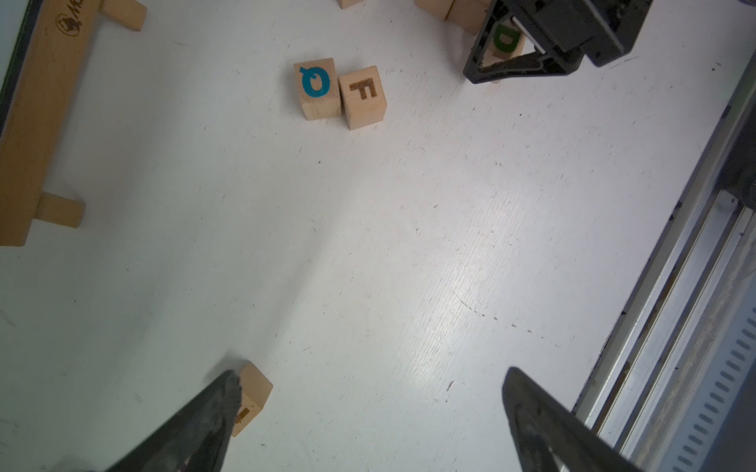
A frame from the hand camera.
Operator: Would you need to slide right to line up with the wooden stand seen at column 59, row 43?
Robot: no
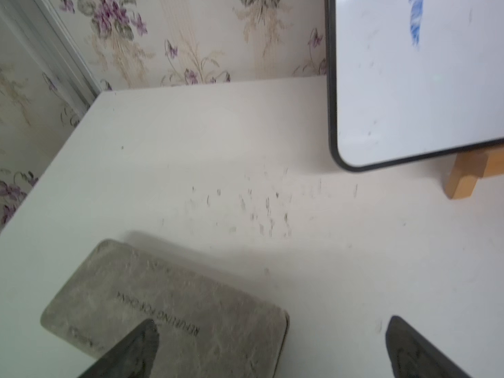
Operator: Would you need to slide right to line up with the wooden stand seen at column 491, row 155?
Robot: yes
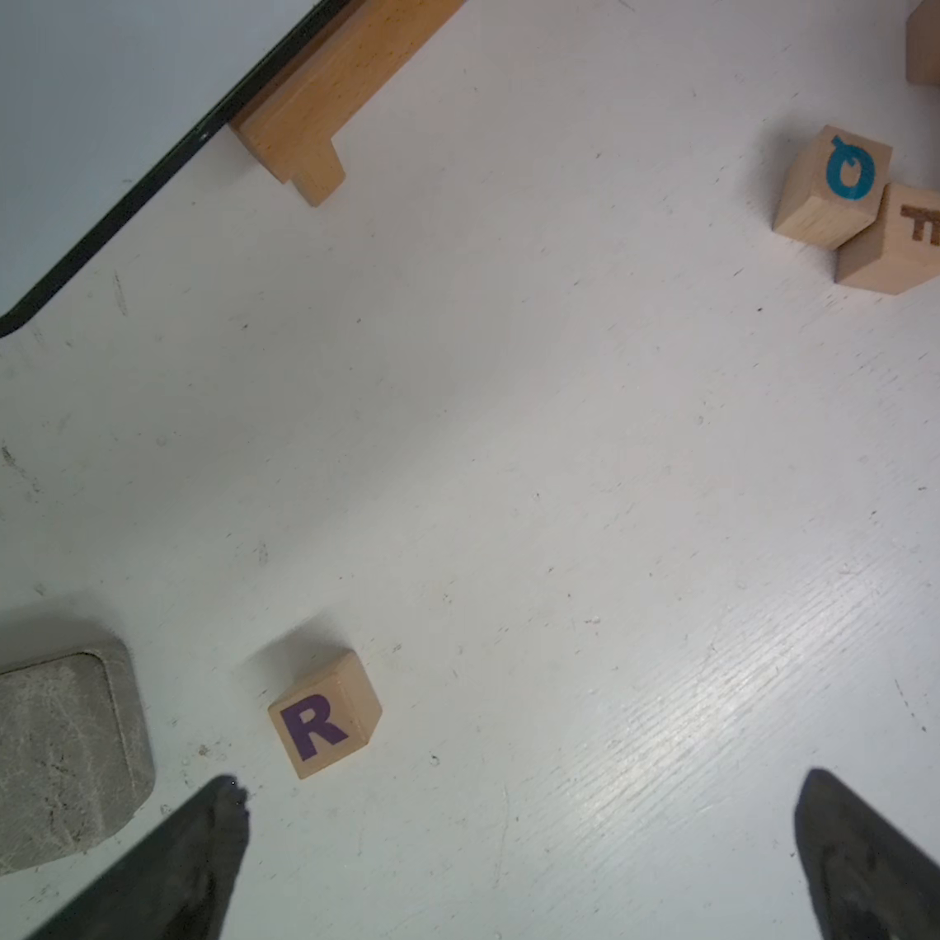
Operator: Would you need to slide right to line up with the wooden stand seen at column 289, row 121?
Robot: no
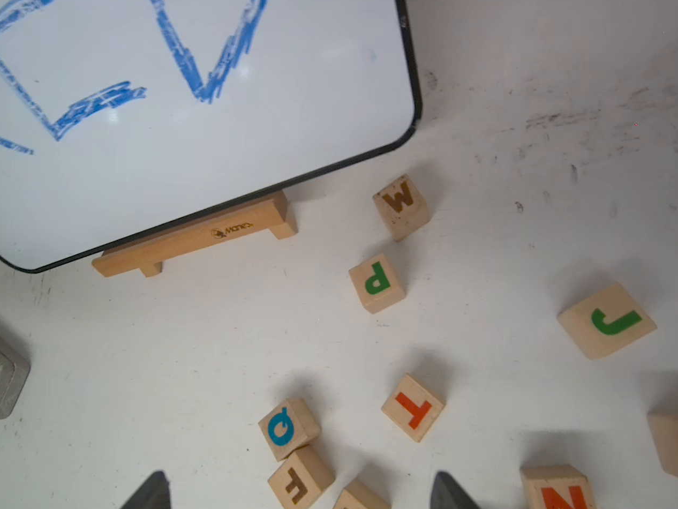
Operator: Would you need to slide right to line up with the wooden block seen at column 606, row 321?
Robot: yes
